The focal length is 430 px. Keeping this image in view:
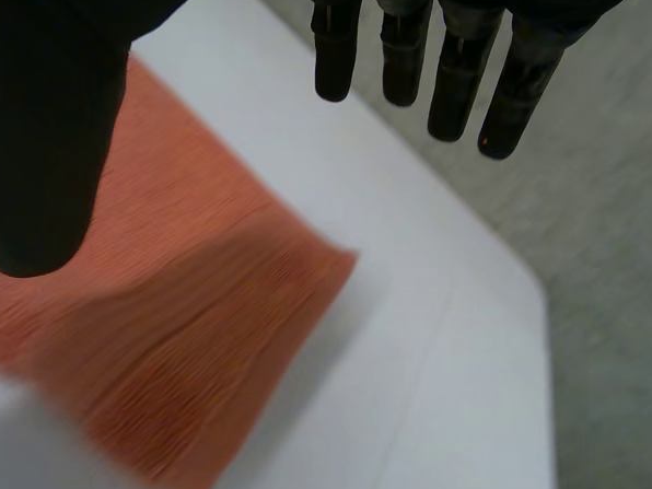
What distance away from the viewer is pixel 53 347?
158 millimetres

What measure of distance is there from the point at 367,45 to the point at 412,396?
0.48 meters

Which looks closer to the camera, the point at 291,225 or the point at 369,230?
the point at 291,225

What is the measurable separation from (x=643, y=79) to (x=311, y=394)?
1.665 ft

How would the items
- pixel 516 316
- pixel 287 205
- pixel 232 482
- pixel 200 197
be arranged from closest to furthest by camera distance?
pixel 232 482
pixel 200 197
pixel 287 205
pixel 516 316

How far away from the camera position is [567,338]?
60.7 centimetres

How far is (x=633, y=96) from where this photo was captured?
0.48 m

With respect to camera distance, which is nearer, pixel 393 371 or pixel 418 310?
pixel 393 371

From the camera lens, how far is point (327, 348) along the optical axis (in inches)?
9.62

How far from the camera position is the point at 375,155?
49.4cm

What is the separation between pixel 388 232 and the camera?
1.266ft

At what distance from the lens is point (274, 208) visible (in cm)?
30.0

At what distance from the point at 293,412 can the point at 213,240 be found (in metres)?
0.10

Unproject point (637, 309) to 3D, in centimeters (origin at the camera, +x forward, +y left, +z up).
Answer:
(55.6, -40.2, -8.3)

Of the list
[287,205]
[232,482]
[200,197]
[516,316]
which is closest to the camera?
[232,482]

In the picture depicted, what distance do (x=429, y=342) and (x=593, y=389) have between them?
1.499 feet

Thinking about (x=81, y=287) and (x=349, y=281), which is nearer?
(x=81, y=287)

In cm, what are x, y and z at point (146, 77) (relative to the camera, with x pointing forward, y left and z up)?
(30.2, 12.7, 11.8)

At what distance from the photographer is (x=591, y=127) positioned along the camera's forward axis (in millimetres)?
509

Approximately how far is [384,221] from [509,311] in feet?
0.56

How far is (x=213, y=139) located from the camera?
0.31 m

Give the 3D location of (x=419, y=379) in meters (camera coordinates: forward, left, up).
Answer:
(0.279, -0.060, -0.087)

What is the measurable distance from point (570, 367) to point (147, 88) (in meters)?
0.64
